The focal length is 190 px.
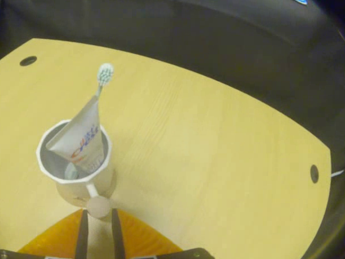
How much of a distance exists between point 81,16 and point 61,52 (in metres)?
0.175

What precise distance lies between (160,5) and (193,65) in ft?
0.705

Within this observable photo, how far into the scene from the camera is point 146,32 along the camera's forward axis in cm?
46.0

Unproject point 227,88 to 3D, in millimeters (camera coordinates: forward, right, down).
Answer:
(466, 157, -121)

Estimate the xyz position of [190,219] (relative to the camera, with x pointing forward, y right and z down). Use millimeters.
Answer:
(256, 41, 156)

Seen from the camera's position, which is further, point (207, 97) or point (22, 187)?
point (207, 97)

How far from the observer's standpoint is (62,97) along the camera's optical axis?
1.067 ft

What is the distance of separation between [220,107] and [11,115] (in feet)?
1.535

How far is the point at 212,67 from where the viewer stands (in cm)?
49.3

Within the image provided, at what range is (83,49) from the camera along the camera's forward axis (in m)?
0.446

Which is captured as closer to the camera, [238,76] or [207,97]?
[207,97]

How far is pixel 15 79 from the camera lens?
324 millimetres

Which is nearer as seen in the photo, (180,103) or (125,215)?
(125,215)

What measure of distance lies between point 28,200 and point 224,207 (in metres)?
0.327

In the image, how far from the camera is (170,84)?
0.419 m

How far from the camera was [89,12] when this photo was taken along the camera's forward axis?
0.428 m

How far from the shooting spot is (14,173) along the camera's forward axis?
0.208 m

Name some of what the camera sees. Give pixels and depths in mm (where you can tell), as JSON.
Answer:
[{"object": "toothpaste", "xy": [80, 137]}, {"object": "handle", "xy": [97, 205], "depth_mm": 127}, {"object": "toothbrush", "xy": [104, 76]}, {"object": "cup", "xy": [77, 184], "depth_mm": 134}]
